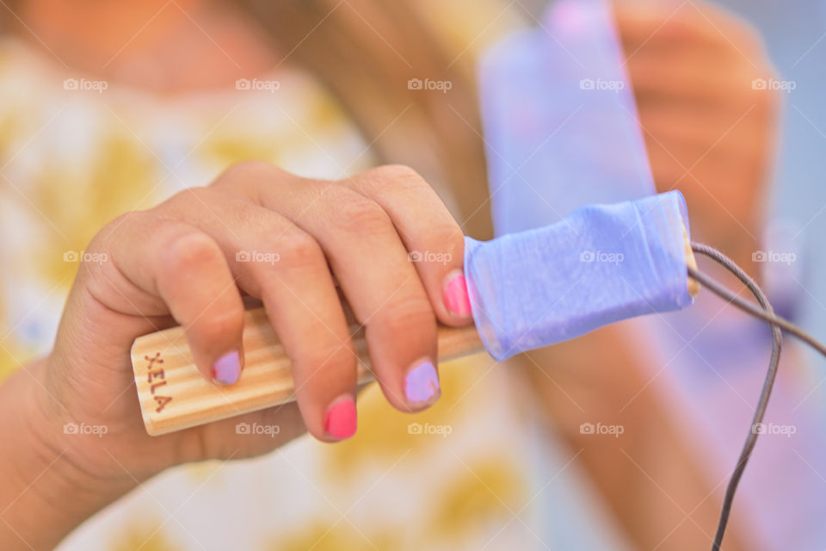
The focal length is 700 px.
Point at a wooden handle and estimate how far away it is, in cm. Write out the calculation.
Pixel: (261, 369)
Opposite edges: (140, 391), (695, 287)
Size in pixels = √((695 − 140)² + (391 − 287)²) = 565 px
Real size ≈ 12.7 cm
Distance from the camera = focal length × real size / size in pixels = 700 × 12.7 / 565 = 15.7 cm
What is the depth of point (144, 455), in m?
0.215
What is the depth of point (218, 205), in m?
0.175
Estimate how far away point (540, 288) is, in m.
0.150
